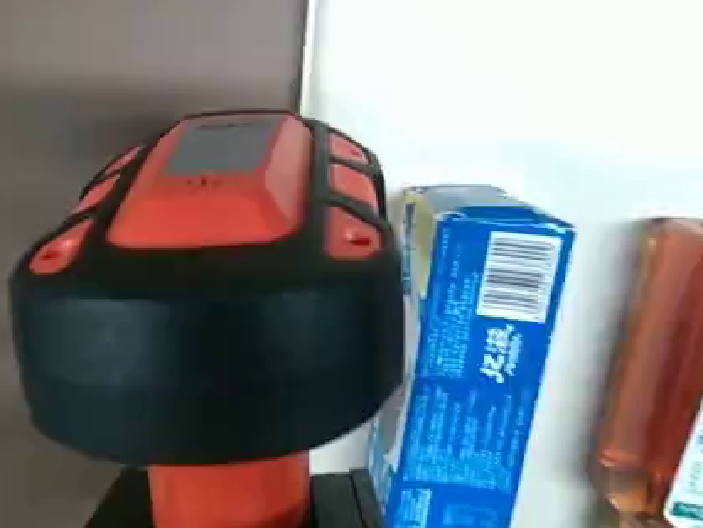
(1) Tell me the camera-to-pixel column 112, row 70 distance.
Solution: 281 millimetres
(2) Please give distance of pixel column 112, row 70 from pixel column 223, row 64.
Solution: 49 millimetres
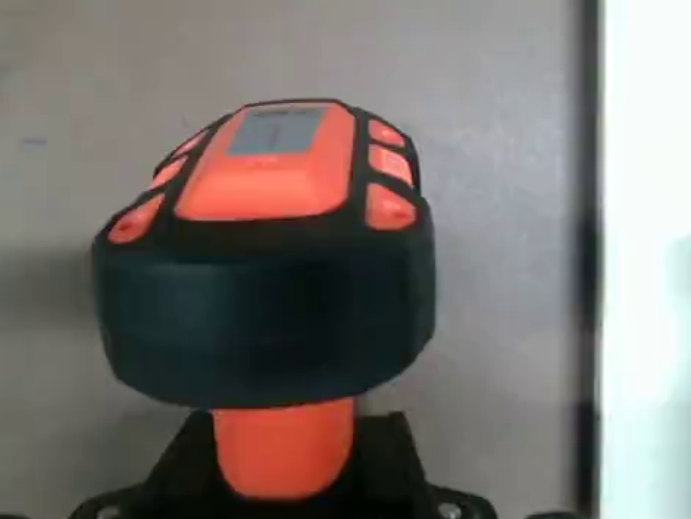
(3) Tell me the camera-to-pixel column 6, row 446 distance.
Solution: 207 millimetres
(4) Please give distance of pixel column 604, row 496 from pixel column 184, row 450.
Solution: 146 millimetres
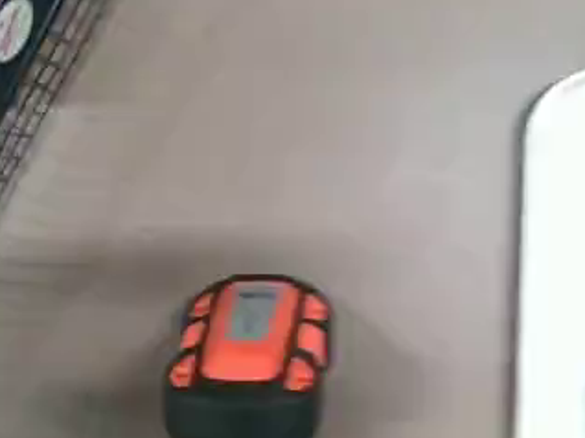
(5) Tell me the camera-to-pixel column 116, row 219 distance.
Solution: 379 millimetres
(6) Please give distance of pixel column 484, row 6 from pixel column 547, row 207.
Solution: 104 millimetres
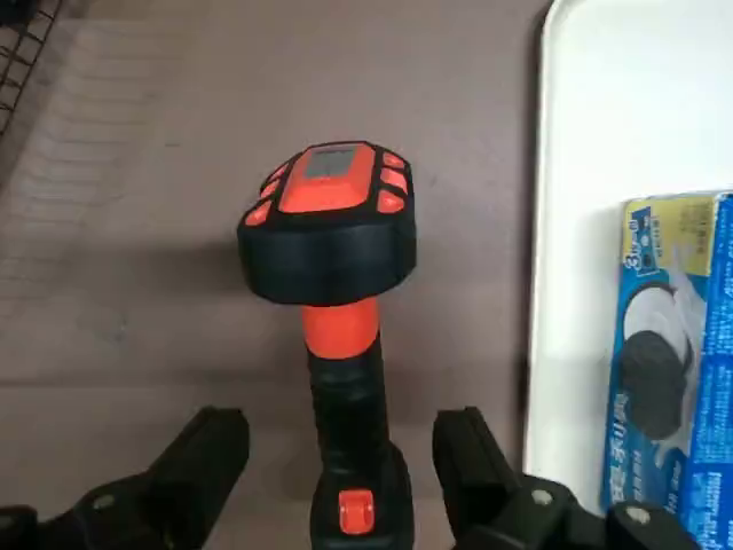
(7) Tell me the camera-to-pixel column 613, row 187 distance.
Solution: 229 millimetres
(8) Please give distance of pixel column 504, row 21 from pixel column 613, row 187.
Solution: 102 millimetres
